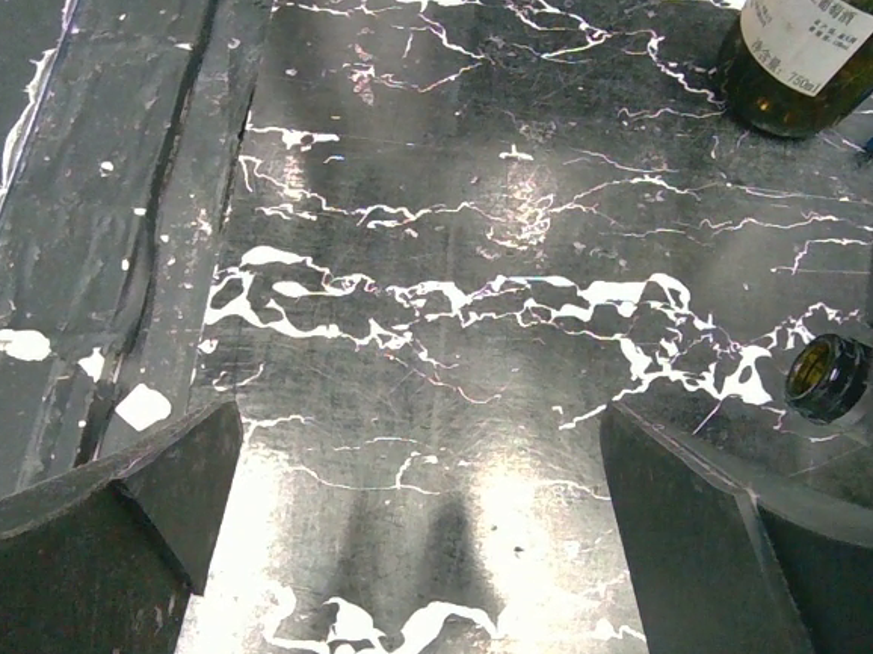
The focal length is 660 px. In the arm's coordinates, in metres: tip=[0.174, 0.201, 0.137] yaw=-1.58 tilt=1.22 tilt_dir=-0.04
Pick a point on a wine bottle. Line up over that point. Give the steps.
Wine bottle: pixel (832, 24)
Where the gripper would land: (393, 482)
Error right in the picture: about 0.174 m
Error up in the picture: about 0.173 m
Picture right, in the arm's axes = (cos(yaw), sin(yaw)) = (cos(-1.58), sin(-1.58)) = (-0.009, -1.000)
Picture up, in the arm's axes = (-sin(yaw), cos(yaw)) = (1.000, -0.009)
Move = error right * picture right + error up * picture up = 0.174 * (-0.009, -1.000) + 0.173 * (1.000, -0.009) = (0.171, -0.176) m
New position = tip + move = (0.174, 0.201) + (0.171, -0.176) = (0.345, 0.025) m
Length of the move = sqrt(0.171^2 + (-0.176)^2) = 0.245 m
Already lined up (within 0.02 m)? 0.245 >= 0.02, so no
